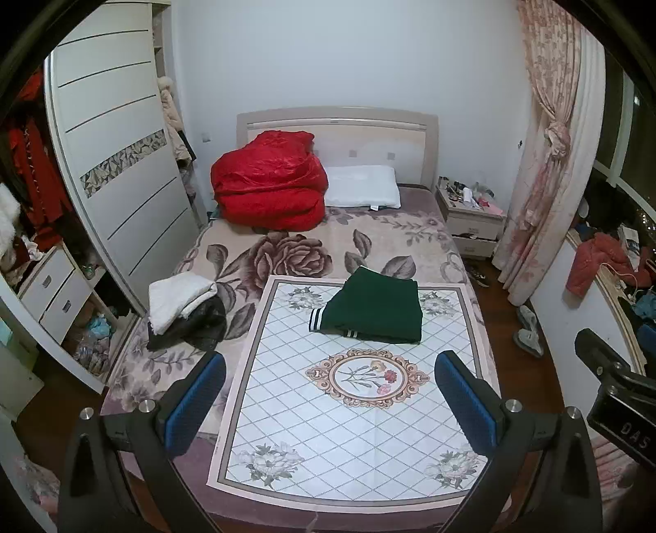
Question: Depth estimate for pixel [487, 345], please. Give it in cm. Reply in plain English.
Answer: About 69.5 cm.

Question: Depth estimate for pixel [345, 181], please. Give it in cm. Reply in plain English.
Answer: About 144.1 cm.

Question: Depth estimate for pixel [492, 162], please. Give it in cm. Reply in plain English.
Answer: About 139.7 cm.

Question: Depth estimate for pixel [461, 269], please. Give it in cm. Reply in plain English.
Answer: About 96.6 cm.

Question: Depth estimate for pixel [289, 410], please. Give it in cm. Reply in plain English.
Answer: About 60.3 cm.

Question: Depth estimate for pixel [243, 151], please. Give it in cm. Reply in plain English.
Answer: About 117.6 cm.

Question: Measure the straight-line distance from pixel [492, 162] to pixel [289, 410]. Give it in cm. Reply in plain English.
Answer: It's about 192.5 cm.

